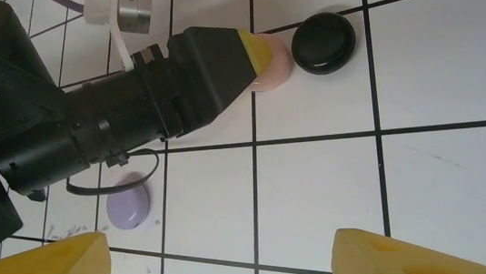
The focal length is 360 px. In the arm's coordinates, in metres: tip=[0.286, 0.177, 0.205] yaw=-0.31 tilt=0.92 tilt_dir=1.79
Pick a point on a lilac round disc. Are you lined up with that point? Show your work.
Lilac round disc: pixel (128, 206)
Spot straight below the gripper: (374, 231)
Error right in the image ≈ -0.222 m
Error up in the image ≈ 0.025 m
Image right, in the arm's axes = (cos(yaw), sin(yaw)) = (cos(-0.31), sin(-0.31)) = (0.952, -0.305)
Image up, in the arm's axes = (-sin(yaw), cos(yaw)) = (0.305, 0.952)
Move = error right * image right + error up * image up = -0.222 * (0.952, -0.305) + 0.025 * (0.305, 0.952) = (-0.204, 0.092) m
Goal = tip + move = (0.286, 0.177) + (-0.204, 0.092) = (0.082, 0.269) m
Length of the move = sqrt((-0.204)^2 + 0.092^2) = 0.224 m
Lined up (within 0.02 m)? 0.224 >= 0.02, so no
